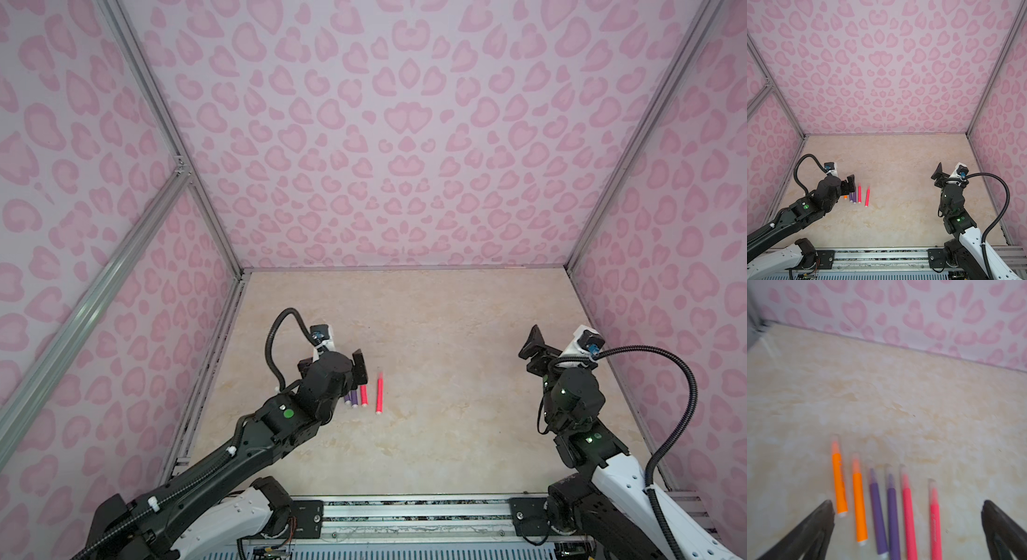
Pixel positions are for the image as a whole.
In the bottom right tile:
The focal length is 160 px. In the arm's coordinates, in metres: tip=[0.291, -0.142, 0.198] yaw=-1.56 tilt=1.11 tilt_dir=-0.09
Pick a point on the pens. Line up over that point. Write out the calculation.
Pens: pixel (877, 512)
Going straight down, the gripper lands at: (882, 527)
Gap right in the picture ≈ -0.010 m
Gap up in the picture ≈ 0.018 m
Picture right, in the arm's axes = (cos(yaw), sin(yaw)) = (cos(-1.56), sin(-1.56)) = (0.011, -1.000)
Picture up, in the arm's axes = (-sin(yaw), cos(yaw)) = (1.000, 0.011)
Move = gap right × picture right + gap up × picture up = -0.010 × (0.011, -1.000) + 0.018 × (1.000, 0.011) = (0.018, 0.010) m
New position = tip + move = (0.291, -0.142) + (0.018, 0.010) = (0.309, -0.132) m
Length of the move = √(0.018² + 0.010²) = 0.021 m
Lined up before moving (within 0.02 m)? 0.021 ≥ 0.02, so no
